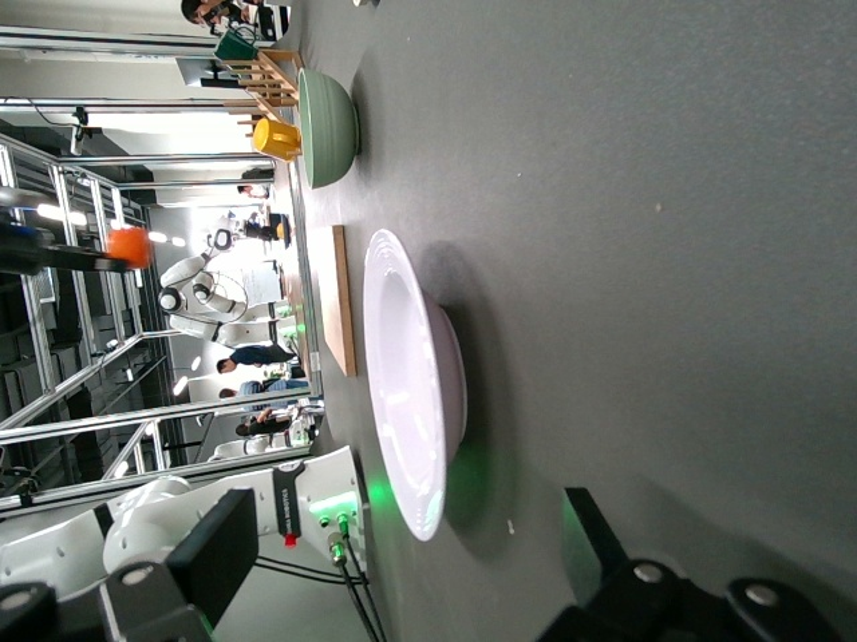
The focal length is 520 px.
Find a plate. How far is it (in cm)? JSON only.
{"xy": [409, 388], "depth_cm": 42.3}
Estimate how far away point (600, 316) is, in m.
0.184
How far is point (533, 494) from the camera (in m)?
0.250
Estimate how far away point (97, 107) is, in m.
1.865
